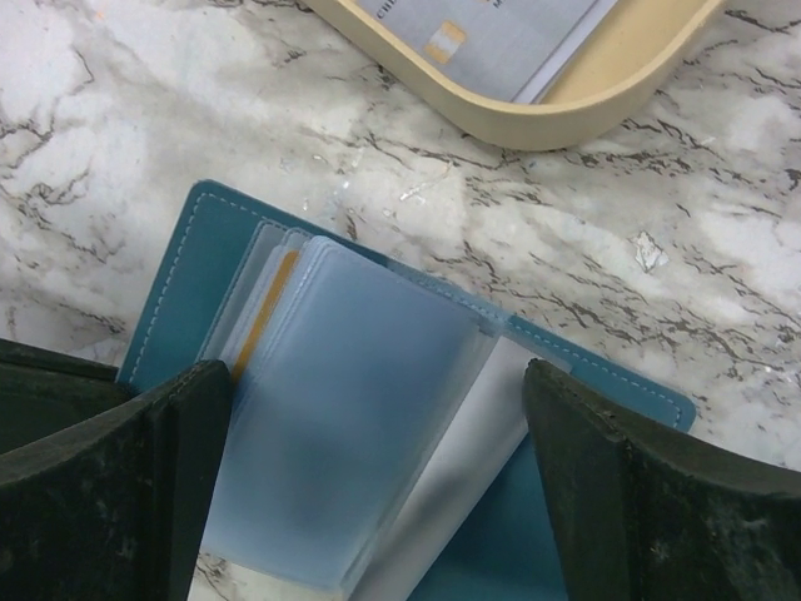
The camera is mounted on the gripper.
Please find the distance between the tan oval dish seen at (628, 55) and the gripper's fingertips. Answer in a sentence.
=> Measured at the fingertips, my distance to the tan oval dish seen at (628, 55) is 4 inches.
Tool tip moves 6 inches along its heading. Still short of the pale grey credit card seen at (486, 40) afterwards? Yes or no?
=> no
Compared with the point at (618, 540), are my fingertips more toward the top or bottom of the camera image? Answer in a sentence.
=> The fingertips are nearer the top of the camera image than the point at (618, 540).
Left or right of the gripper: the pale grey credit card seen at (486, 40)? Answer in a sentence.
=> For alignment with the pale grey credit card seen at (486, 40), the direction of travel is right.
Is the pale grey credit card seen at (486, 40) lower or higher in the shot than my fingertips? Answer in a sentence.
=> The pale grey credit card seen at (486, 40) is higher in the shot.
